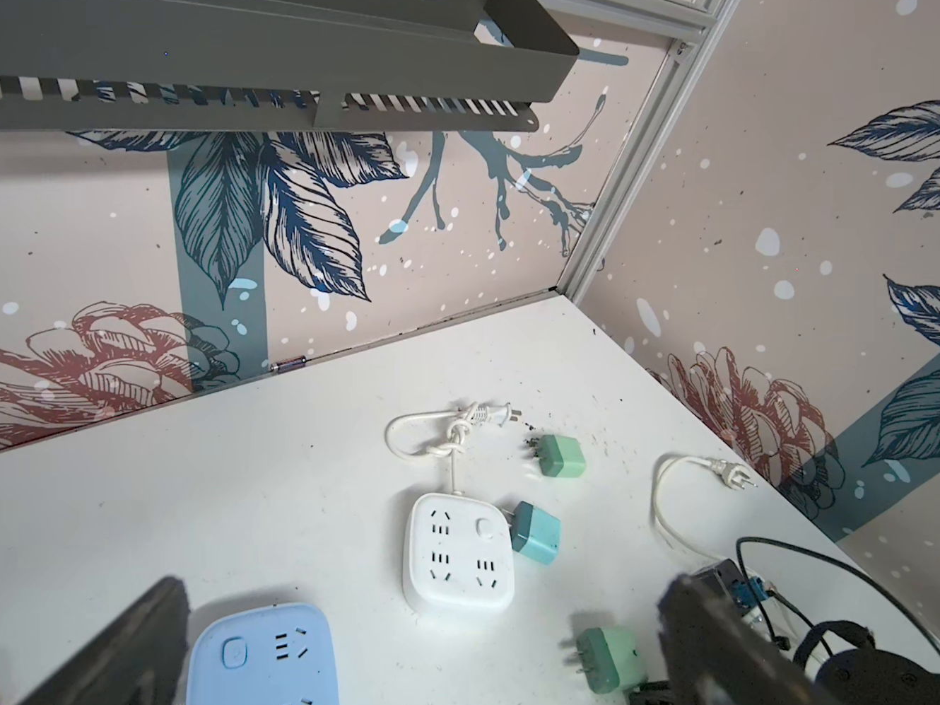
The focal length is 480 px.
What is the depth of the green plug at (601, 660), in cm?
40.4
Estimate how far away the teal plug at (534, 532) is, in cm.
46.2
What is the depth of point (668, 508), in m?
0.566
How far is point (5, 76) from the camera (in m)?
0.196
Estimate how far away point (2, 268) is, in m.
0.372
